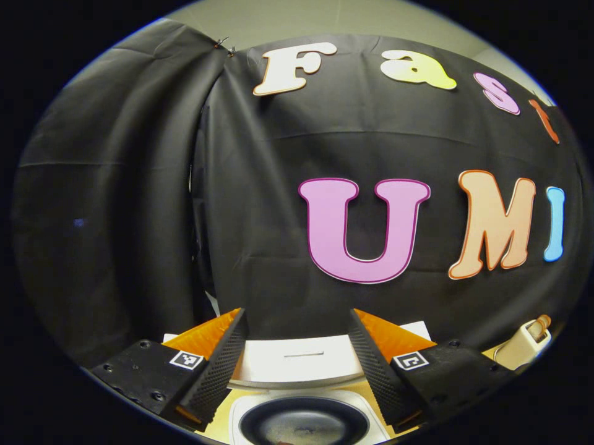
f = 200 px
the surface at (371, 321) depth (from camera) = 4.7 in
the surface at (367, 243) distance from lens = 17.4 in
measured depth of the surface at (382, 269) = 16.7 in
